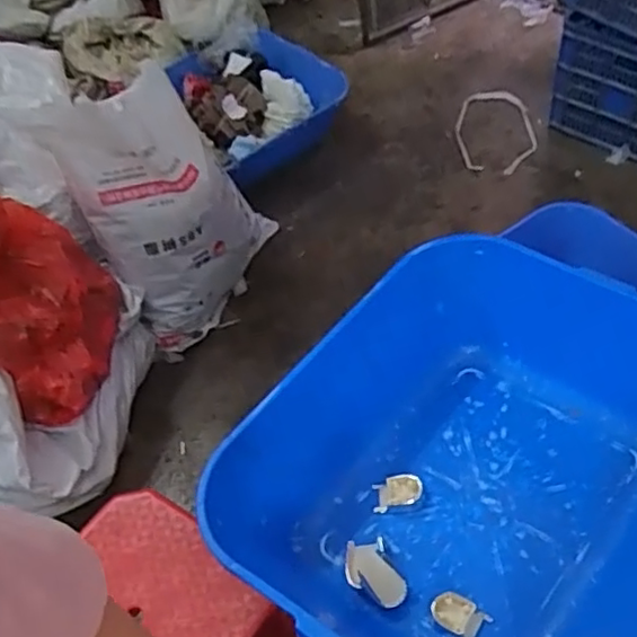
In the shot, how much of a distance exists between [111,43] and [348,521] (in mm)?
1834

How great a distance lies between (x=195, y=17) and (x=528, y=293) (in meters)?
1.729

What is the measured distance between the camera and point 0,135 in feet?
5.352

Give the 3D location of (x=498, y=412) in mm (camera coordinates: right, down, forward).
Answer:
(269, 144, 991)

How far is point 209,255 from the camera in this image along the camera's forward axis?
1635mm

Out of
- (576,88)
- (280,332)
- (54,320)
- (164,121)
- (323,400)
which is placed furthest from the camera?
(576,88)

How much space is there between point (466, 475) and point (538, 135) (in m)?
1.666

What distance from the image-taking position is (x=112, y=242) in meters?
1.578

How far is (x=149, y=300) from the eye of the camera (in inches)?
65.82

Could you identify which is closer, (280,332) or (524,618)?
(524,618)

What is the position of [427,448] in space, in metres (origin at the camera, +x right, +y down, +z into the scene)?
(0.159, 0.191, 0.964)

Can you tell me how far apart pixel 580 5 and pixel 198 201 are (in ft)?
3.986

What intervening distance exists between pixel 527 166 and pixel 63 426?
1.456 metres

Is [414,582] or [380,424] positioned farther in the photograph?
[380,424]

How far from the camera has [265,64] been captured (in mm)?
2224

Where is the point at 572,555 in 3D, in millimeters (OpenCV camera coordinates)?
(328, 307, 823)

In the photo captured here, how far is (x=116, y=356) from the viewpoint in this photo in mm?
1632

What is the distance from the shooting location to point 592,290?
37.62 inches

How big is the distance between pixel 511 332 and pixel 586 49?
138.8cm

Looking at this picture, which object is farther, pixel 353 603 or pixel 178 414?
pixel 178 414

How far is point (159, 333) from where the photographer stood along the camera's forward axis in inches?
67.61

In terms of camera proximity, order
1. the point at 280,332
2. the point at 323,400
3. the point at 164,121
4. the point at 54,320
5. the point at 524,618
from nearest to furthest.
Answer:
the point at 524,618 < the point at 323,400 < the point at 54,320 < the point at 164,121 < the point at 280,332

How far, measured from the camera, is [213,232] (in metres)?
1.616
